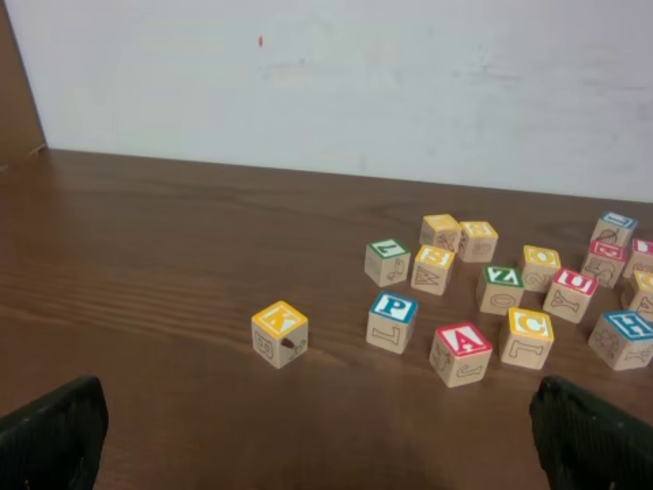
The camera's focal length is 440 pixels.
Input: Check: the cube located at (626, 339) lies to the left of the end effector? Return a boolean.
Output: False
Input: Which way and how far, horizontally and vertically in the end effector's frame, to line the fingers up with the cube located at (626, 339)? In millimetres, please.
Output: Aligning the claw with the cube located at (626, 339) in the tool frame takes 219mm to the right and 123mm down.
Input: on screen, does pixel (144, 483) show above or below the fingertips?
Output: In the photo, pixel (144, 483) is below the fingertips.
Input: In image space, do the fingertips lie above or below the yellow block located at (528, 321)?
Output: The fingertips appear below the yellow block located at (528, 321) in the picture.
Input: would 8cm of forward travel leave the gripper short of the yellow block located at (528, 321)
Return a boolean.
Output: True
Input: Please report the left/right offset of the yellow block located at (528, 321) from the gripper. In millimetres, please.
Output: Lining my fingers up with the yellow block located at (528, 321) takes a sideways move of 155mm to the right.
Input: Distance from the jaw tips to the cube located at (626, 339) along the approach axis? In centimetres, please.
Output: Moving straight along its axis, the tool tip reaches the level of the cube located at (626, 339) after 17.8cm.
